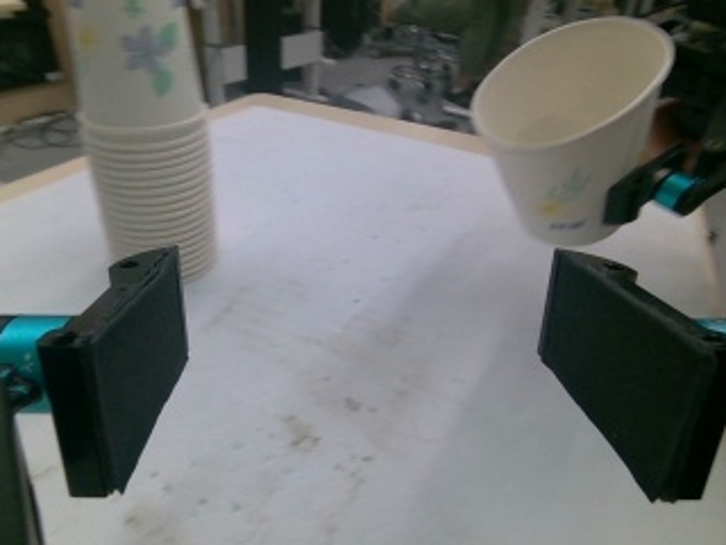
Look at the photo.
How far away from the viewer does pixel (28,173) sit? Use cm. Answer: 181 centimeters
How far into the scene is the top cup at pixel (141,55), counting from the camera? Use cm. Answer: 24 centimeters
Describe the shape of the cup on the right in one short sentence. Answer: It is round with sides that taper towards the base.
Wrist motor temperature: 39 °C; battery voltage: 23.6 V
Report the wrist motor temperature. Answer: 39 °C
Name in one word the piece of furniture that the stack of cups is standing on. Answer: Table
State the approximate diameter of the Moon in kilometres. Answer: About 3,475 km
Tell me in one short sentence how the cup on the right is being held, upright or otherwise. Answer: It is held tilted in the air.
